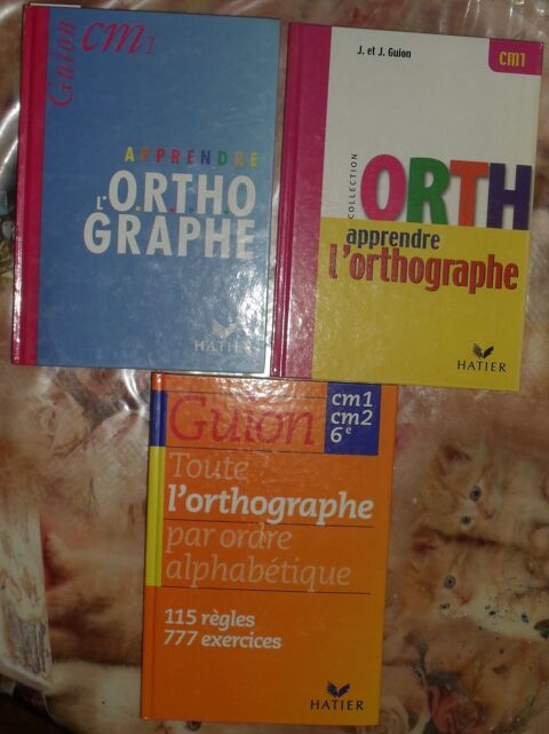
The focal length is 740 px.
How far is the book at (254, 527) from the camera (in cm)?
53.4
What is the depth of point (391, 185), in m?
0.519
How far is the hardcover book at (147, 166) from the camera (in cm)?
52.0
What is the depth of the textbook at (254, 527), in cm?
53.4
